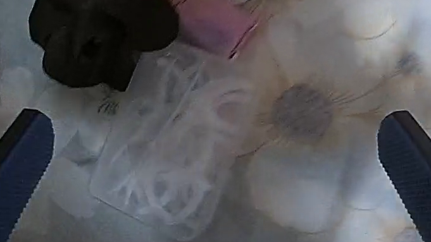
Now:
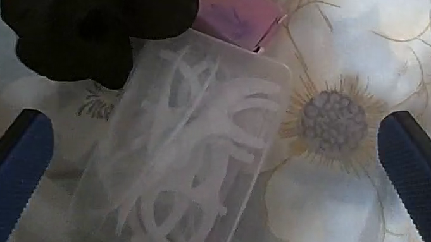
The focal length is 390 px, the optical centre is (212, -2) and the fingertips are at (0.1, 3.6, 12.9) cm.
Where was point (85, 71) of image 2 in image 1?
[96, 79]
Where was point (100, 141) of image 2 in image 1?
[112, 133]
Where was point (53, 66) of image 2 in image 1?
[70, 77]
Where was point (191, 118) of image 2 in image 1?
[180, 112]
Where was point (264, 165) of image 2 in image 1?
[243, 149]
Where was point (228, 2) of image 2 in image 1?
[209, 16]
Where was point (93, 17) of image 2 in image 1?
[92, 40]
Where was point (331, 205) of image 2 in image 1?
[302, 182]
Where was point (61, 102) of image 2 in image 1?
[85, 103]
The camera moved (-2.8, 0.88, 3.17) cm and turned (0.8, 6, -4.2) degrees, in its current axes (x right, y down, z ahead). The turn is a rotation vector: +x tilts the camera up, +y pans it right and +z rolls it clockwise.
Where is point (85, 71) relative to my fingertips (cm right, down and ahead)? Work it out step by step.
Same point in image 1: (96, 79)
Lens distortion: small
Corrected for the turn = (96, 79) rotated by (-0.8, -6, 4.2) degrees = (43, 77)
Parallax in x = 43 - 85 = -42 px
Pixels from centre = 43 - 212 = -169 px
Depth = (focal length * move right - pixels from centre * move ahead) / parallax = (390 * (-2.8) - (-169) * 3.17) / (-42) = (-1092 - (-535.73)) / (-42) = -556.27 / (-42) = 13.2 cm
Right of the camera ≈ -4.6 cm
Down from the camera ≈ 2.6 cm
Offset = (right, down, depth) - fingertips = (-4.6, 2.6, 13.2) - (0.1, 3.6, 12.9) = (-4.7, -1.0, 0.3) cm
Between the fingers? maybe
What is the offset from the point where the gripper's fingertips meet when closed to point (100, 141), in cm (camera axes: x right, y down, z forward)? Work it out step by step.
Same point in image 1: (112, 133)
Lens distortion: significant, but it mostly cancels in the depth
Corrected for the turn = (112, 133) rotated by (-0.8, -6, 4.2) degrees = (56, 134)
Parallax in x = 56 - 100 = -44 px
Pixels from centre = 56 - 212 = -156 px
Depth = (focal length * move right - pixels from centre * move ahead) / parallax = (390 * (-2.8) - (-156) * 3.17) / (-44) = (-1092 - (-494.52)) / (-44) = -597.48 / (-44) = 13.6 cm
Right of the camera ≈ -4.2 cm
Down from the camera ≈ 5.4 cm
Offset = (right, down, depth) - fingertips = (-4.2, 5.4, 13.6) - (0.1, 3.6, 12.9) = (-4.3, 1.8, 0.7) cm
Between the fingers? no
